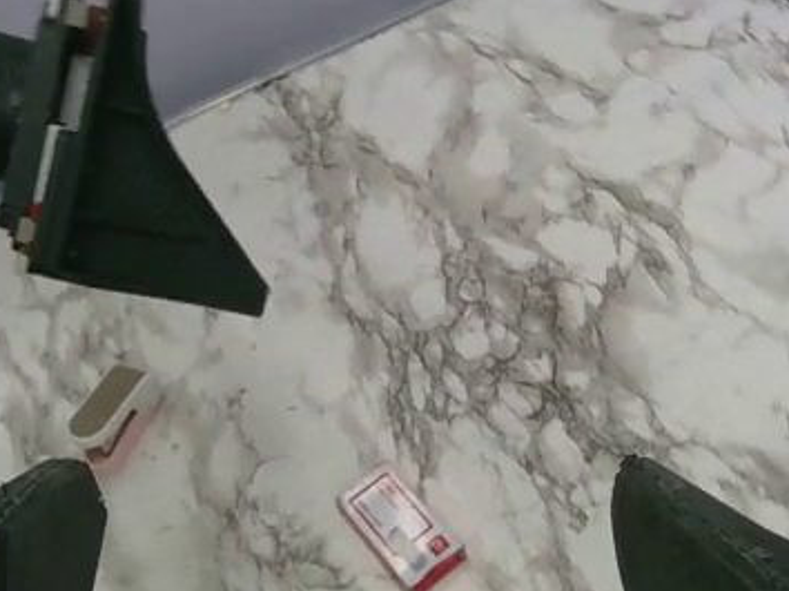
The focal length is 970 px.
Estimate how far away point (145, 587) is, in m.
0.55
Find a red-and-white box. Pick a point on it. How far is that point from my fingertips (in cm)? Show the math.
Where the fingertips would meet: at (352, 477), depth ≈ 14.9 cm
Red-and-white box: at (417, 547), depth ≈ 51.9 cm
Ahead = object depth - fingertip depth = 51.9 - 14.9 = 37.0 cm
Right of the fingertips ≈ 2.2 cm
Down from the fingertips ≈ 8.5 cm
Total distance = √(ahead² + right² + down²) = √(37.0² + 2.2² + 8.5²) = 38.0 cm
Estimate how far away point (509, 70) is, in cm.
72.0
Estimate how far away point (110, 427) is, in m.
0.57
